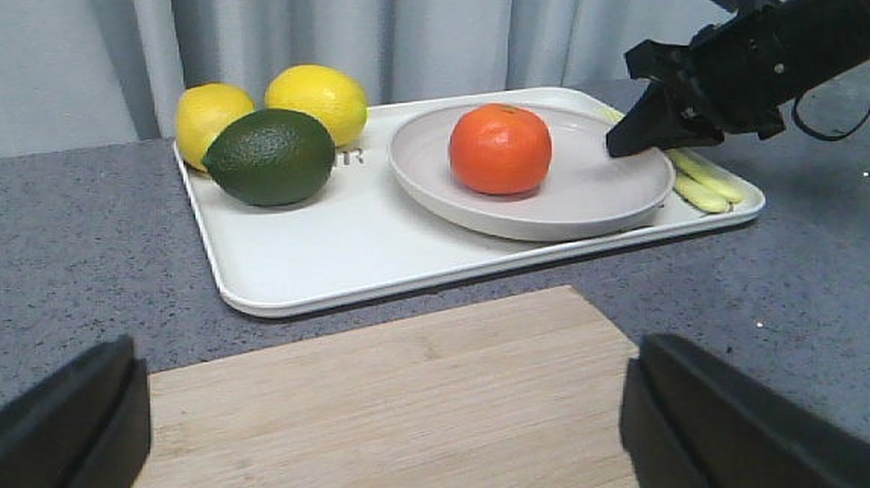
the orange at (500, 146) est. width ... 6.9 cm
